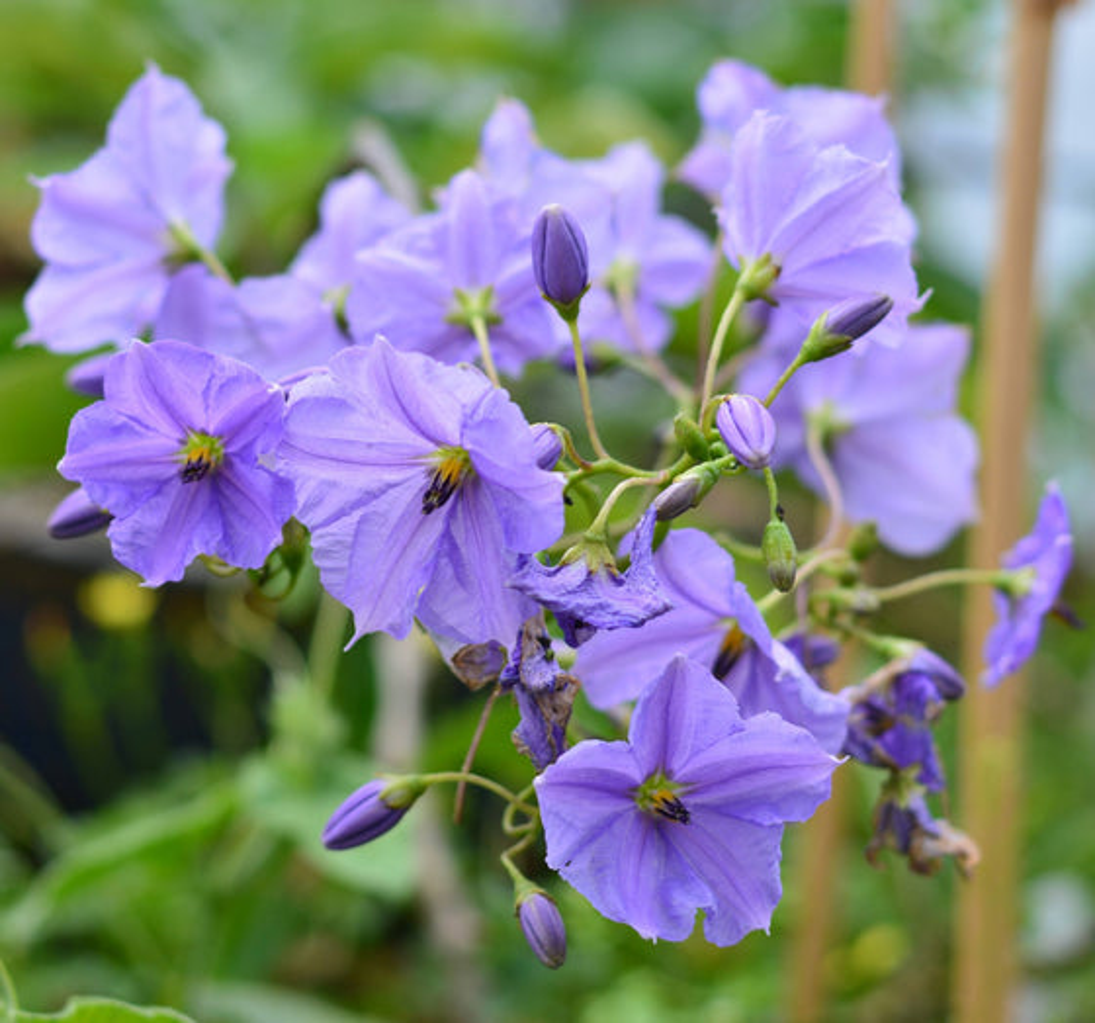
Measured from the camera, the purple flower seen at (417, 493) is 11.6 inches away.
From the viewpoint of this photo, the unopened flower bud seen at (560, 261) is 11.7 inches away.
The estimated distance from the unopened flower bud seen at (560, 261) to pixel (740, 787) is 3.2 inches.
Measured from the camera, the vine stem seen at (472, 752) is 11.4 inches away.
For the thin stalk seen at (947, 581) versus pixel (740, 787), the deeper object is the thin stalk seen at (947, 581).
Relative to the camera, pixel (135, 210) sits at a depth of 14.5 inches.
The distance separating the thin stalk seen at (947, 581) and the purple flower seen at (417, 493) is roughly 3.7 inches.
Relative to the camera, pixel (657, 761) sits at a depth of 11.2 inches.
